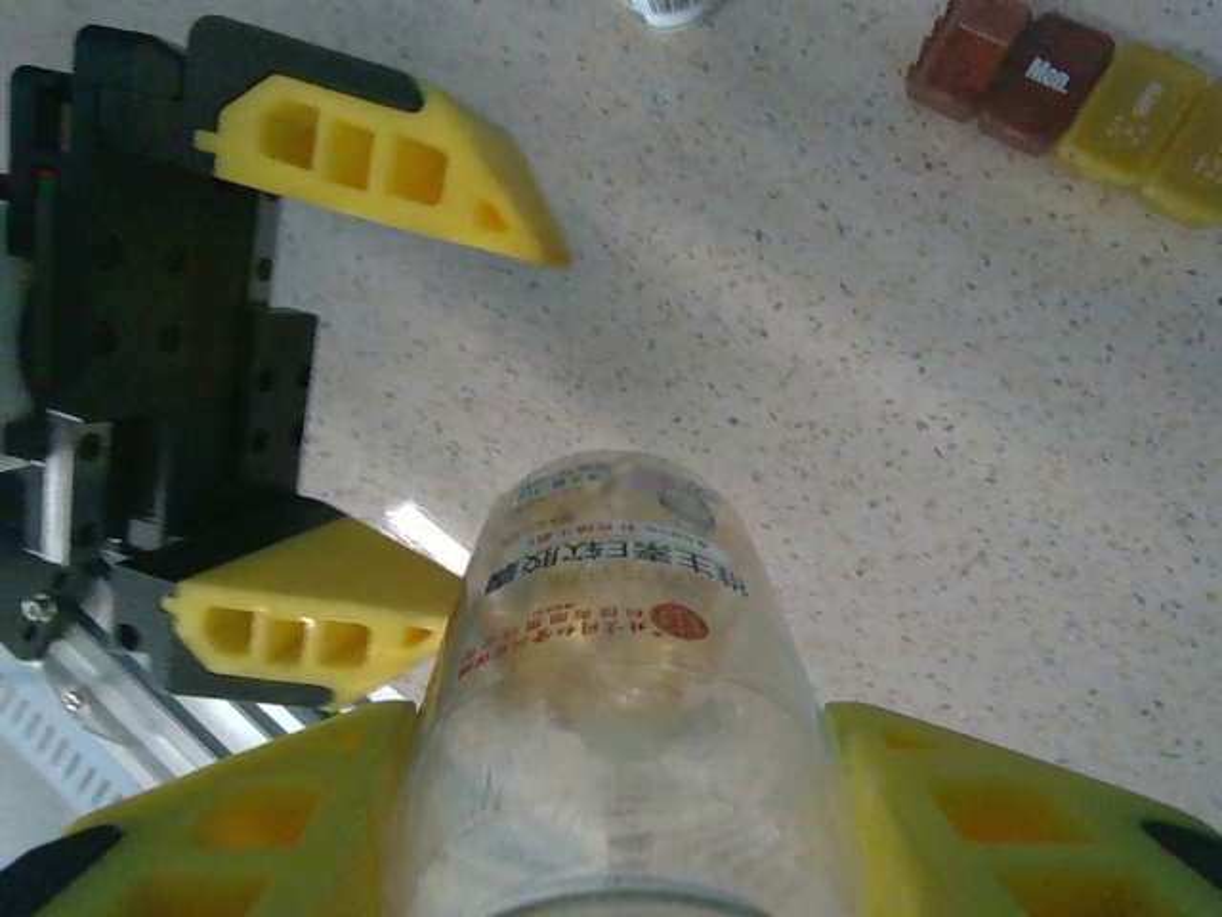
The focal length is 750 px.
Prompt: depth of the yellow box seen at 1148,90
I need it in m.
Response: 0.242 meters.

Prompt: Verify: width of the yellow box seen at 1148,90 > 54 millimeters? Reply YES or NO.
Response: NO.

